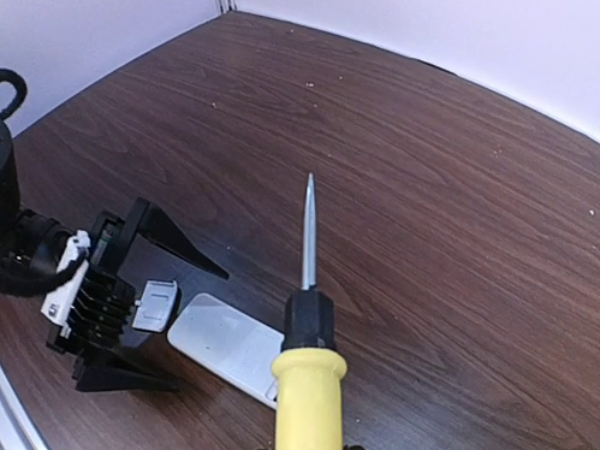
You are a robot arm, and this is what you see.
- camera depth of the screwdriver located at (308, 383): 9 centimeters
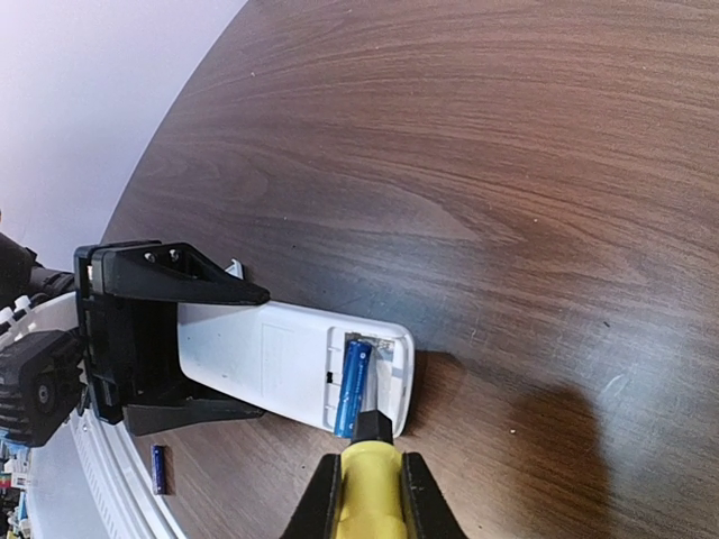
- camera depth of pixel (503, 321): 16 centimeters
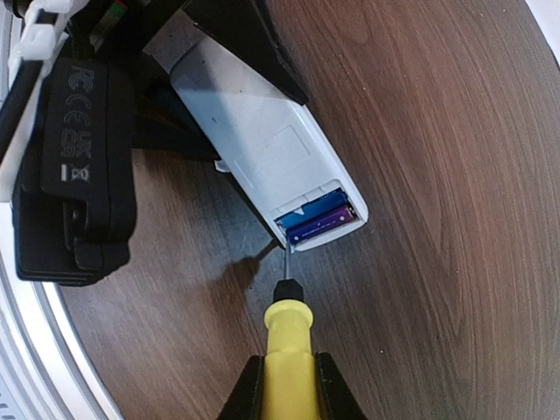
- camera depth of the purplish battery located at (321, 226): 16 centimeters
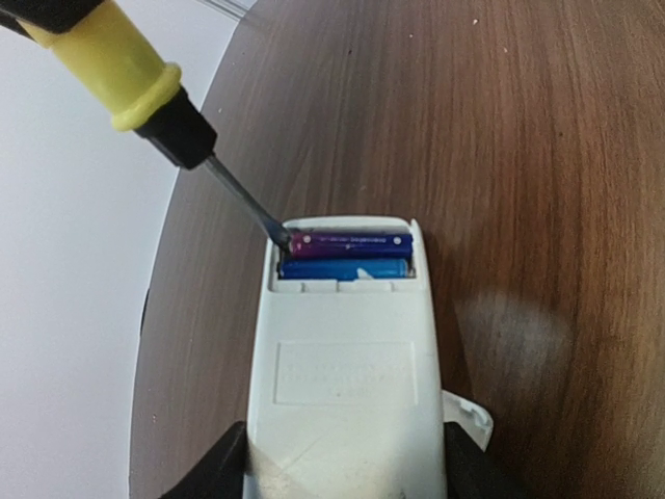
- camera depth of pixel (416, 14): 16 centimeters
